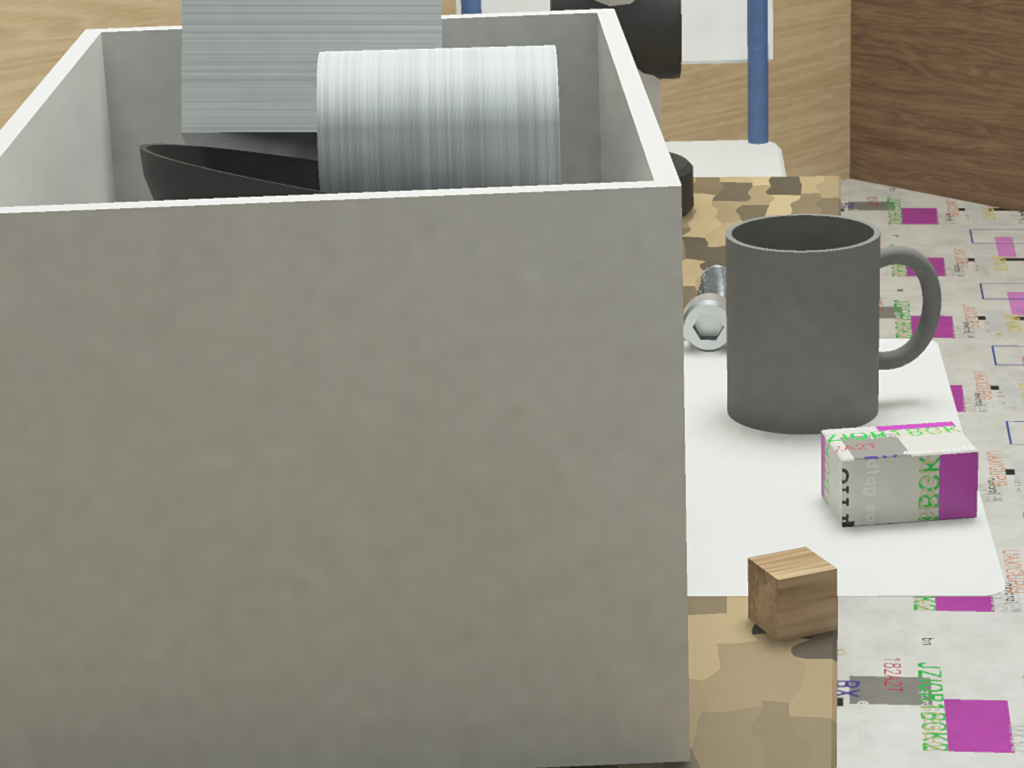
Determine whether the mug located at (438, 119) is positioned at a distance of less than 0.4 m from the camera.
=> No
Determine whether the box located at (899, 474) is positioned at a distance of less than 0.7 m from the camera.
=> No
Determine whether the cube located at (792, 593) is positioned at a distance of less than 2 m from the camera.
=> Yes
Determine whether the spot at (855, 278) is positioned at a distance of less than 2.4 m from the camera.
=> Yes
